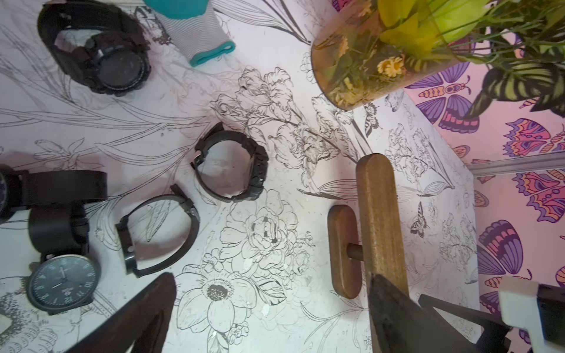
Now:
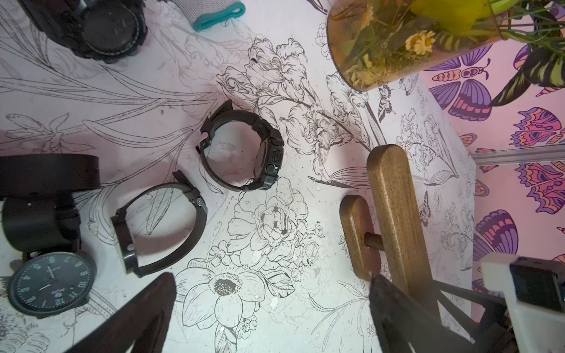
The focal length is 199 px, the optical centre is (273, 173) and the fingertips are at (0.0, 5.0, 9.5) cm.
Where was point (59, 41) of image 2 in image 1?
[79, 81]
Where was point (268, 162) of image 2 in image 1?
[253, 175]
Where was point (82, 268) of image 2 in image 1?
[89, 269]
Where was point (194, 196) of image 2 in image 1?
[188, 207]
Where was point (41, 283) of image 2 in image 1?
[53, 282]
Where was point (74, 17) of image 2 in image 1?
[93, 64]
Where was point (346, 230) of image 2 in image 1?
[335, 239]
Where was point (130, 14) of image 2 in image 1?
[137, 58]
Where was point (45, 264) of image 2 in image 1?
[58, 265]
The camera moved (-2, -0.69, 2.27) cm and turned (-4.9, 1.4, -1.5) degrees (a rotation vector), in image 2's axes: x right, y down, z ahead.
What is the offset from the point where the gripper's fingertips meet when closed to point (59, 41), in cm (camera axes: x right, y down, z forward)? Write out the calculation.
Same point in image 1: (79, 81)
Lens distortion: small
With the camera's turn undone = (79, 81) rotated by (4.9, -1.4, 1.5) degrees = (63, 51)
Shift in y = 51 - 41 = 10 px
Pixels from centre = 51 - 173 = -122 px
Depth = (focal length * move down - pixels from centre * move ahead) / shift = (199 * (-0.69) - (-122) * 2.27) / 10 = (-137.31 - (-276.94)) / 10 = 139.63 / 10 = 14.0 cm
Right of the camera: about -15.2 cm
Down from the camera: about -8.7 cm
Offset = (right, down, depth) - fingertips = (-15.2, -8.7, 14.0) - (0.0, 5.0, 9.5) = (-15.2, -13.7, 4.5) cm
Would the fingertips close on that exact spot? no
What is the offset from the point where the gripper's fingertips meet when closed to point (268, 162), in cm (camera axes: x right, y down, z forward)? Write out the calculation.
Same point in image 1: (253, 175)
Lens distortion: small
With the camera's turn undone = (253, 175) rotated by (4.9, -1.4, 1.5) degrees = (248, 157)
Shift in x = 248 - 268 = -20 px
Pixels from centre = 248 - 273 = -25 px
Depth = (focal length * move right - pixels from centre * move ahead) / shift = (199 * (-2) - (-25) * 2.27) / (-20) = (-398 - (-56.75)) / (-20) = -341.25 / (-20) = 17.1 cm
Right of the camera = (x - centre x) * depth / focal length = (268 - 273) * 17.1 / 199 = -0.4 cm
Down from the camera = (y - centre y) * depth / focal length = (162 - 173) * 17.1 / 199 = -0.9 cm
Offset = (right, down, depth) - fingertips = (-0.4, -0.9, 17.1) - (0.0, 5.0, 9.5) = (-0.4, -5.9, 7.6) cm
Would the fingertips close on that exact spot? no
